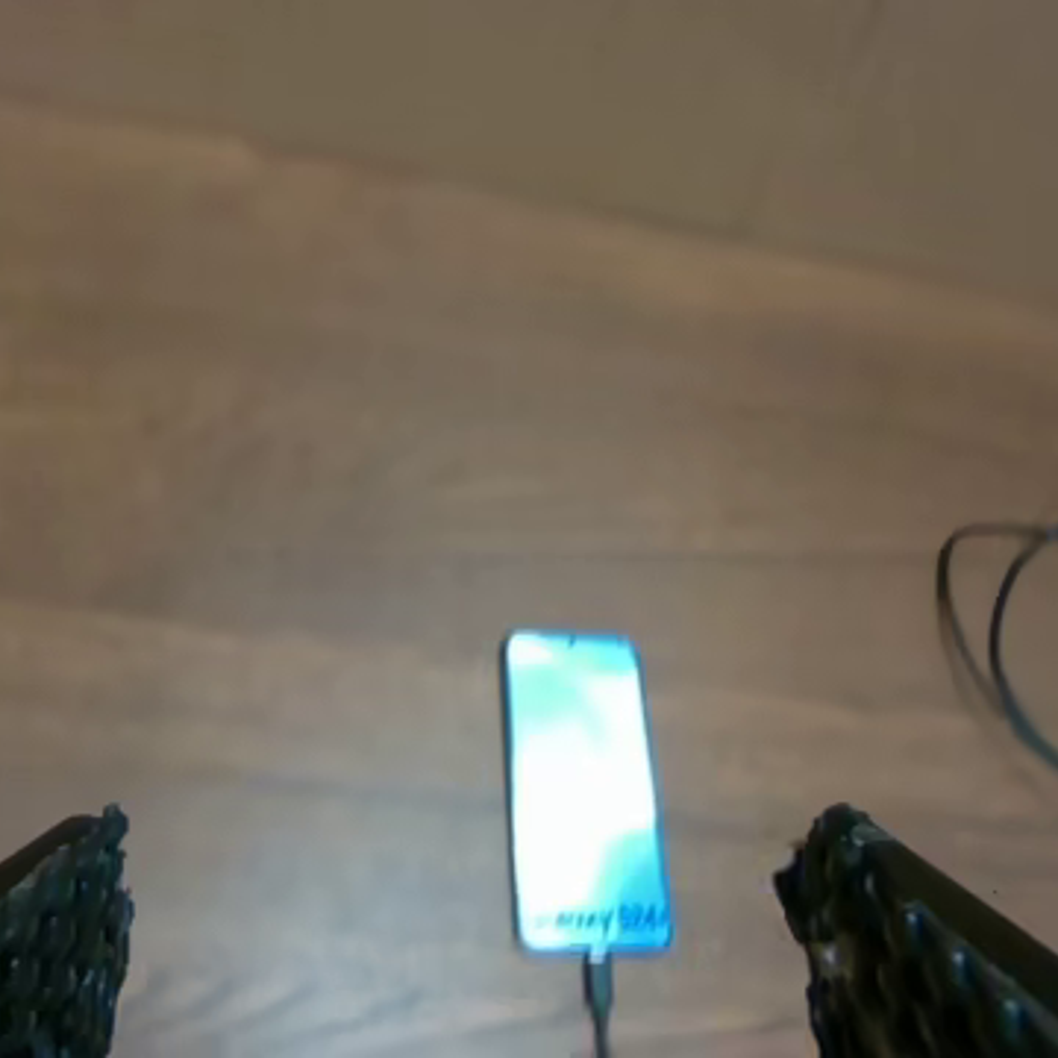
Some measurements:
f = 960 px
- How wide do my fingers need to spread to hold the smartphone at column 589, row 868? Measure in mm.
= 76
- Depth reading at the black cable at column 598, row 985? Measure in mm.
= 437
